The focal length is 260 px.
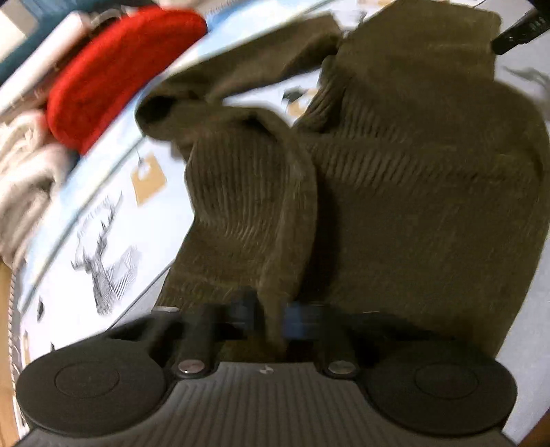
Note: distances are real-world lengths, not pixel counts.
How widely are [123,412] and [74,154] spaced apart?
3.113 ft

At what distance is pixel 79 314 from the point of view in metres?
0.423

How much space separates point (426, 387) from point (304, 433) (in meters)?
0.033

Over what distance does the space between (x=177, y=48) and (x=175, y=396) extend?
90.5 cm

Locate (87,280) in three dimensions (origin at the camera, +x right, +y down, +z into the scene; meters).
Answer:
(-0.393, 0.109, 0.448)

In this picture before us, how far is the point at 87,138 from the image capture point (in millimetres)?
674

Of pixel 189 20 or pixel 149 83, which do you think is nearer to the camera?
pixel 189 20

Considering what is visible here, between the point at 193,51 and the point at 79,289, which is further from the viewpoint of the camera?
the point at 193,51

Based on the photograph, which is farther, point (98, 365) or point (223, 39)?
point (223, 39)

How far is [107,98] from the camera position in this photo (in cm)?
62.6

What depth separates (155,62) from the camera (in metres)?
0.636

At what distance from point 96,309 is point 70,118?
2.071ft

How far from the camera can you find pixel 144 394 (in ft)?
0.151

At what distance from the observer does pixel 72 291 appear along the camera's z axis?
46.4 cm

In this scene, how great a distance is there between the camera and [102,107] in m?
0.636

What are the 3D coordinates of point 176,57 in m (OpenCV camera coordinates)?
(-0.308, -0.575, 0.672)

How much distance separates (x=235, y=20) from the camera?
0.698 m
